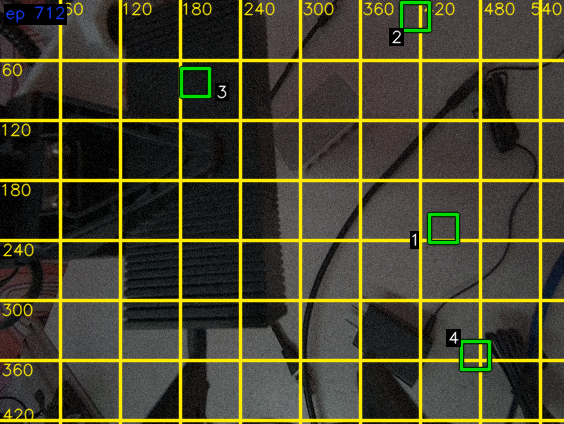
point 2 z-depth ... 11.9 in
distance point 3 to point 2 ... 11.5 in
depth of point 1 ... 9.5 in
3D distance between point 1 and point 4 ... 3.5 in
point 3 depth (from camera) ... 4.9 in
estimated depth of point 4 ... 8.3 in
